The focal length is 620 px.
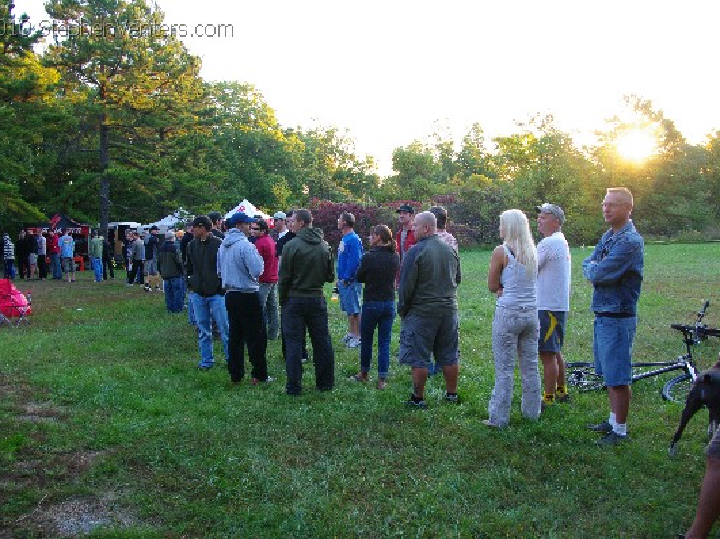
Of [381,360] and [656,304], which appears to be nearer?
[381,360]

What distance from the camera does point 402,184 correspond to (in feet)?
169

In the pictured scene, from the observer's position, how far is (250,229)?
329 inches

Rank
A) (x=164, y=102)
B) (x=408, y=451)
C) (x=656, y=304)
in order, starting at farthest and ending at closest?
1. (x=164, y=102)
2. (x=656, y=304)
3. (x=408, y=451)

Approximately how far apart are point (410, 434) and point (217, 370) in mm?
3354

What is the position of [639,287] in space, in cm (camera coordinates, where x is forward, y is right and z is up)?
(505, 225, -15)

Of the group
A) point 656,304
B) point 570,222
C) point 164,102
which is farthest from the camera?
point 570,222

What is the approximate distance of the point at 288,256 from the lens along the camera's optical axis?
6720 millimetres

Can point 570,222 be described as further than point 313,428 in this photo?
Yes

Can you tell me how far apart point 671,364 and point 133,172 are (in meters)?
22.1

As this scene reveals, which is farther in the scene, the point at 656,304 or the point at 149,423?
the point at 656,304

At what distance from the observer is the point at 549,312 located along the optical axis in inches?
240

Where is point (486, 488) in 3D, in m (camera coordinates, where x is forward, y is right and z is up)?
(4.30, 0.87, -1.51)

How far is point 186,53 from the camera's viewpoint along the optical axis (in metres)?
29.3

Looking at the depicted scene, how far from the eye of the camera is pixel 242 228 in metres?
7.62

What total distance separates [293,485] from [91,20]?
26312 millimetres

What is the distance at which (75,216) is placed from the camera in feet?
107

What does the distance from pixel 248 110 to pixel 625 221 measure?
159 ft

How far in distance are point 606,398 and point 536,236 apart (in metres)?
32.2

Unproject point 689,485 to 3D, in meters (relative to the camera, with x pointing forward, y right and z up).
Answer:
(4.33, 2.27, -1.49)

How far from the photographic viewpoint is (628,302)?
16.2ft

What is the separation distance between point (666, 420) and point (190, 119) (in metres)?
24.5

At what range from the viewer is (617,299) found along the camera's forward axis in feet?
16.3
